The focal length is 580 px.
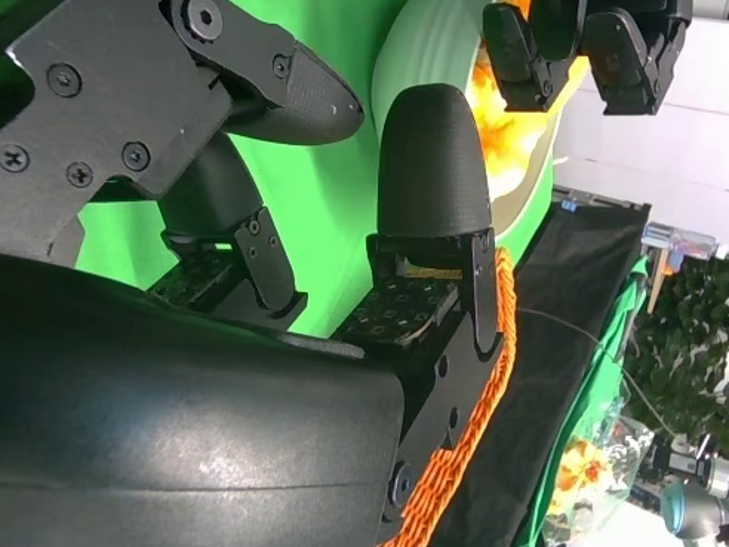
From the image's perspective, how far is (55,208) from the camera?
6.7 cm

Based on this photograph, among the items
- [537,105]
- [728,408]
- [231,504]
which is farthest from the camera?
[728,408]

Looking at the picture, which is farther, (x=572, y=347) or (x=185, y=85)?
(x=572, y=347)

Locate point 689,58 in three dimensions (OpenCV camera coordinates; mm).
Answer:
(1359, -899, 2256)

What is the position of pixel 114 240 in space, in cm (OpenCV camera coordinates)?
(-11.3, -1.5, 27.0)

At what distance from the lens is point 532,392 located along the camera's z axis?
106.6 cm

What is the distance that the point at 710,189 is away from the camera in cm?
261.6

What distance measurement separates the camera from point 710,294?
474.4cm

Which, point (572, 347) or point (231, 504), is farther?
point (572, 347)

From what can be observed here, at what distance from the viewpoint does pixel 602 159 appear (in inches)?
112.89

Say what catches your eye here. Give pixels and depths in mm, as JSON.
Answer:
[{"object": "bowl", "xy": [443, 20], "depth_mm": 326}]

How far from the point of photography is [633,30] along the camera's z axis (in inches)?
10.54

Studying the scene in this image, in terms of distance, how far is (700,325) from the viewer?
4.641m

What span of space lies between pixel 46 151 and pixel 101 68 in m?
0.012

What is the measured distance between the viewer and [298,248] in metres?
0.383

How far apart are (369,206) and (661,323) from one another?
5012mm

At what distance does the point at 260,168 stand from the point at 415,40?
0.121 meters

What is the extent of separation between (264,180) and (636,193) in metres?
2.967
